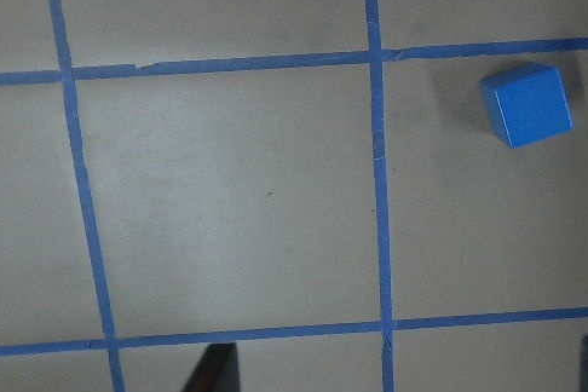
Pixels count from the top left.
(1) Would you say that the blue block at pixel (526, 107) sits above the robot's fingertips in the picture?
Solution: Yes.
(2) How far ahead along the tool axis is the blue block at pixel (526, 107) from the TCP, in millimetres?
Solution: 262 millimetres.
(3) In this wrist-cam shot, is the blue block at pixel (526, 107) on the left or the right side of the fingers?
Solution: Right.
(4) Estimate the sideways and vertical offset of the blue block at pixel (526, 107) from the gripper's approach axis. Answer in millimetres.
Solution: Right 105 millimetres, then up 63 millimetres.
